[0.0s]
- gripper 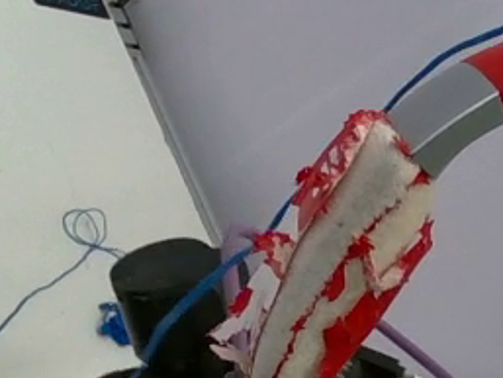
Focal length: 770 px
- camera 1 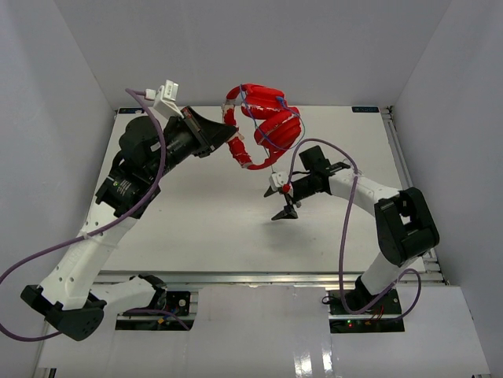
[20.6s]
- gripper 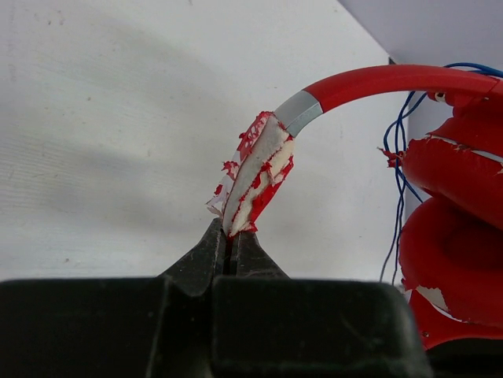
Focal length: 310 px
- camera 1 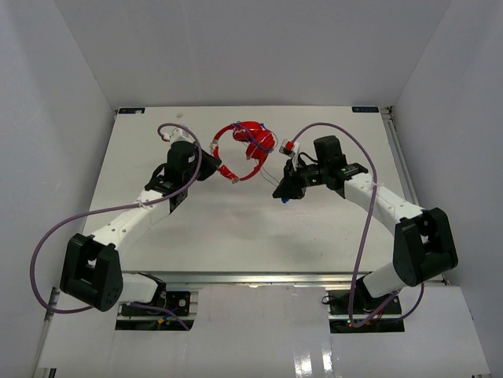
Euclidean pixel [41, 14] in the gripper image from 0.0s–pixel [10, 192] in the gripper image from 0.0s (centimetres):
24
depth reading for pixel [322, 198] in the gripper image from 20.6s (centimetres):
49
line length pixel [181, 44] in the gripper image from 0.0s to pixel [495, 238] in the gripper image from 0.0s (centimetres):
45
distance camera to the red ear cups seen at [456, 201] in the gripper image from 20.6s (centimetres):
13
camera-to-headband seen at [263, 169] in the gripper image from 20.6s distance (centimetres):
11
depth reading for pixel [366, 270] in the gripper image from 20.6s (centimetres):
57
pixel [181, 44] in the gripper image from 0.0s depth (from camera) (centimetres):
98
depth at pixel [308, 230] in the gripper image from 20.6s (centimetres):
46
